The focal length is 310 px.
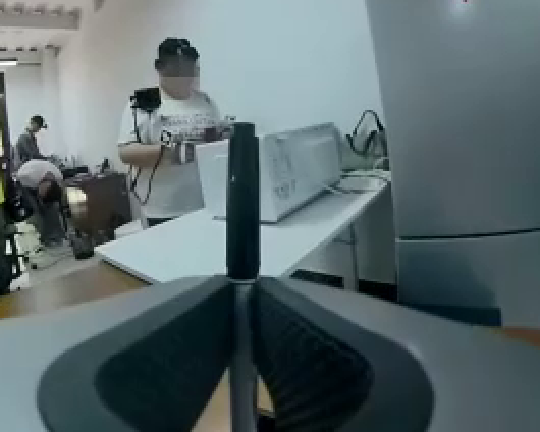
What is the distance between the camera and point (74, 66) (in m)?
3.413

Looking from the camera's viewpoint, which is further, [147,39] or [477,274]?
[147,39]

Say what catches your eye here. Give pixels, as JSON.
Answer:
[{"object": "marker", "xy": [241, 194]}]

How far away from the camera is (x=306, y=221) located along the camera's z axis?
0.884 metres

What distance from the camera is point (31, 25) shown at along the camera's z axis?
260.7cm

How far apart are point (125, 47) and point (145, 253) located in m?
2.664

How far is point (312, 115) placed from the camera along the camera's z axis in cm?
160.6

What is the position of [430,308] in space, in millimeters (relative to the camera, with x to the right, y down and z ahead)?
(473, 293, 899)

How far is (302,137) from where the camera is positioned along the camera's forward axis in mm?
939

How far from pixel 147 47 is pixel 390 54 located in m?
2.377

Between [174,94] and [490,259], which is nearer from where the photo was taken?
[490,259]

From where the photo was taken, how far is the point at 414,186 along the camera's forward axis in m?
0.794

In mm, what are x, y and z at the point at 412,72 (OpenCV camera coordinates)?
(371, -343, 684)

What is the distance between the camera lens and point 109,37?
8.739 ft

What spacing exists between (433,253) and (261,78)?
54.10 inches

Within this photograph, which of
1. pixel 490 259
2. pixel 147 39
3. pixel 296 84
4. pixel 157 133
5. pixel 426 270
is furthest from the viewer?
pixel 147 39

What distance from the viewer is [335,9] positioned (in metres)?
1.298

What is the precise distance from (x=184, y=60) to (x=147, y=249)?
34.66 inches
